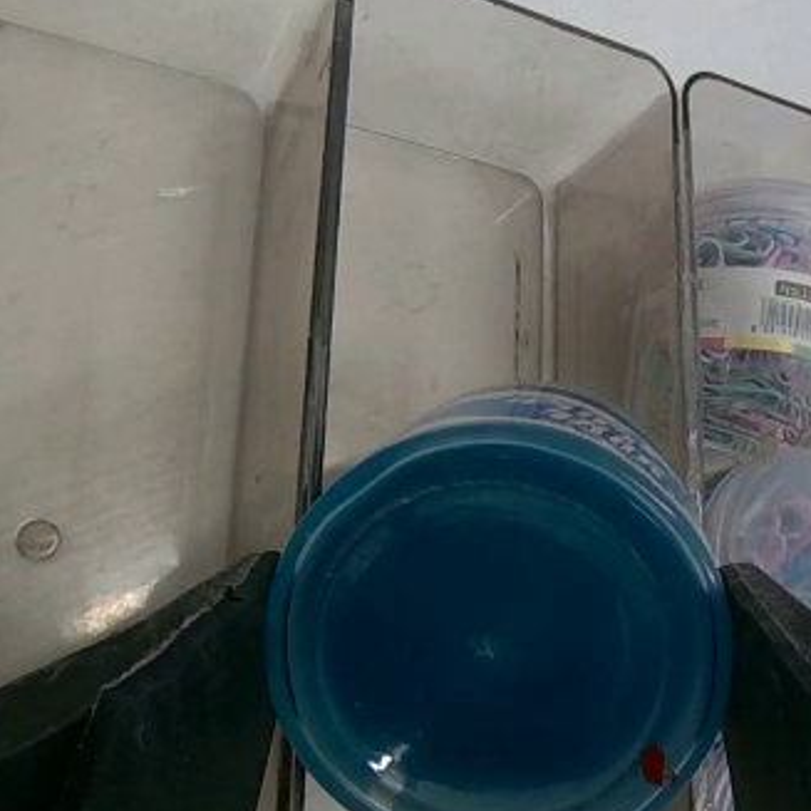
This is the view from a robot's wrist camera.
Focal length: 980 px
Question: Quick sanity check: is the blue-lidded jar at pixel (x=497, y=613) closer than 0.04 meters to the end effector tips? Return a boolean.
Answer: True

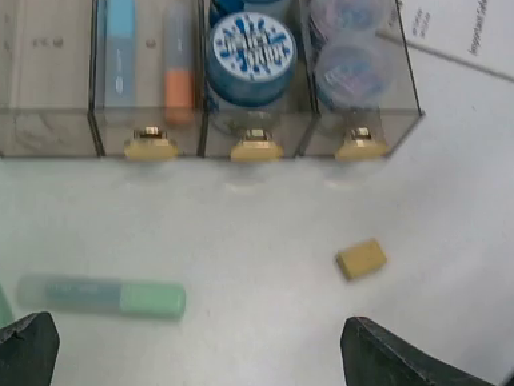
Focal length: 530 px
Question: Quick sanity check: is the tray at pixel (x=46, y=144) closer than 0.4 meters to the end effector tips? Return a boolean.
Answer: True

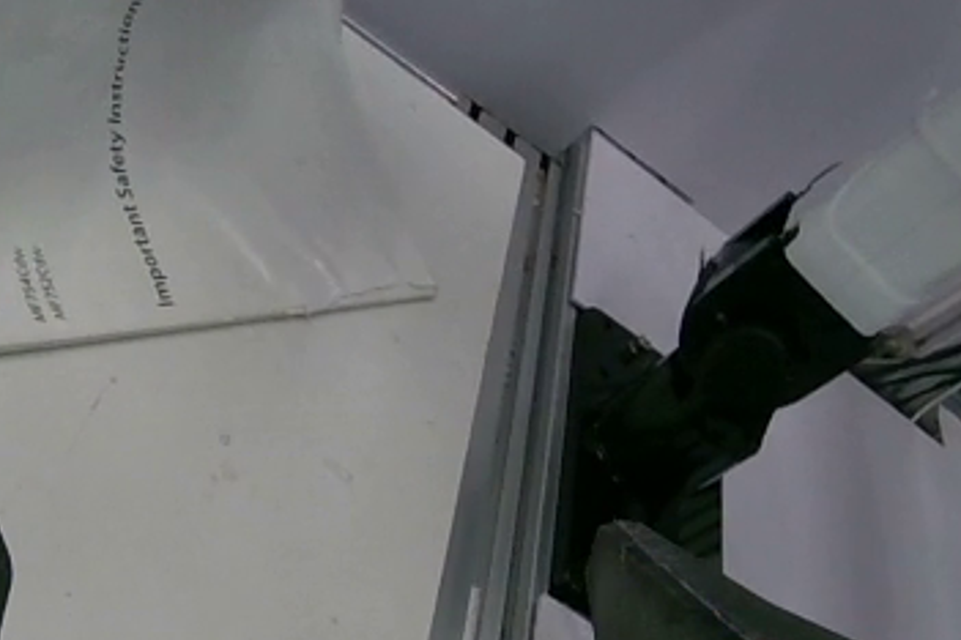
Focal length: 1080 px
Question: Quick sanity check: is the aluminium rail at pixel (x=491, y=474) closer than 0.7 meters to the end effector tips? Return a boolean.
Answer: True

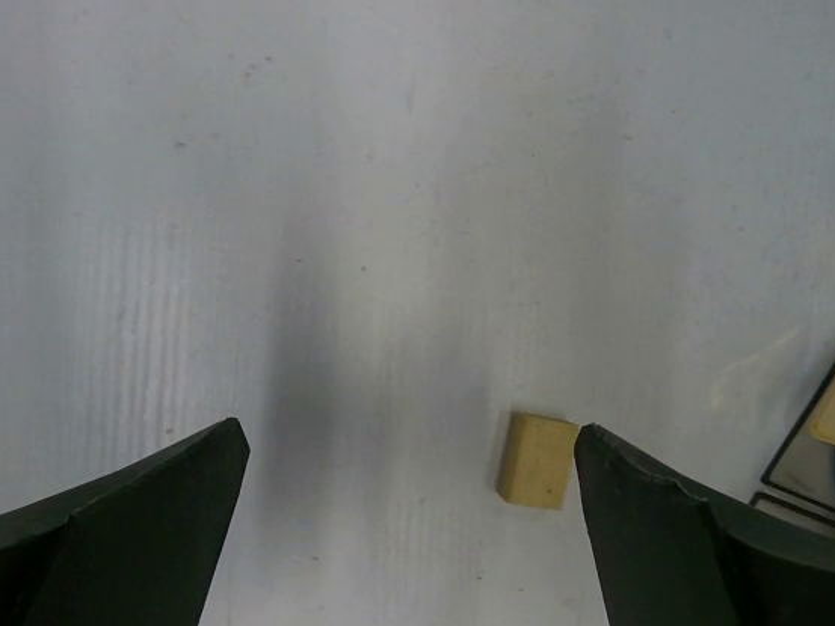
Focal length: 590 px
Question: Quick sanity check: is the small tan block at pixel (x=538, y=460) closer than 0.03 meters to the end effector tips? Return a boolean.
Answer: False

